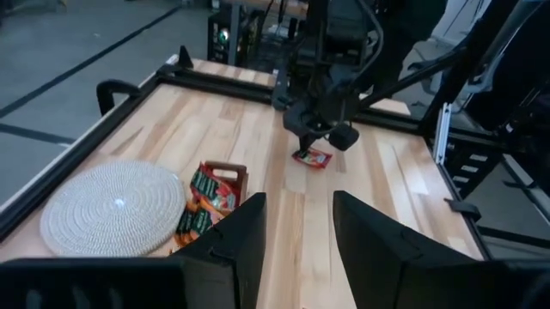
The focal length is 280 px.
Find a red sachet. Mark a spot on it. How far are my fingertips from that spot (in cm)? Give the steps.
Where the fingertips would meet: at (302, 205), depth ≈ 11.0 cm
Red sachet: at (314, 158), depth ≈ 60.2 cm
Forward = object depth - fingertip depth = 60.2 - 11.0 = 49.2 cm
Right of the fingertips ≈ 7.0 cm
Down from the fingertips ≈ -1.6 cm
Straight-line distance = sqrt(forward^2 + right^2 + down^2) = sqrt(49.2^2 + 7.0^2 + (-1.6)^2) = 49.7 cm
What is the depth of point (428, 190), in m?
0.594
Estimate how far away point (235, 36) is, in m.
1.998
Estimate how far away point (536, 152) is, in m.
0.772
